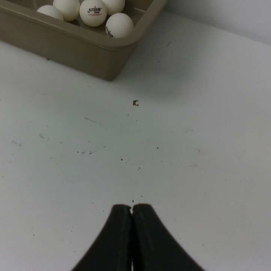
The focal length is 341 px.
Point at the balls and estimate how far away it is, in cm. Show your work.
Position in the image: (93, 11)
Edges: (79, 13), (106, 13)
Size in the image = 106 - 79 = 27 px
Actual size ≈ 3.9 cm
Depth = focal length · actual size / size in the image = 341 · 3.9 / 27 = 49.3 cm
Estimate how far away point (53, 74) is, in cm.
45.7
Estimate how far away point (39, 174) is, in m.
0.371
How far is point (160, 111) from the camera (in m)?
0.436
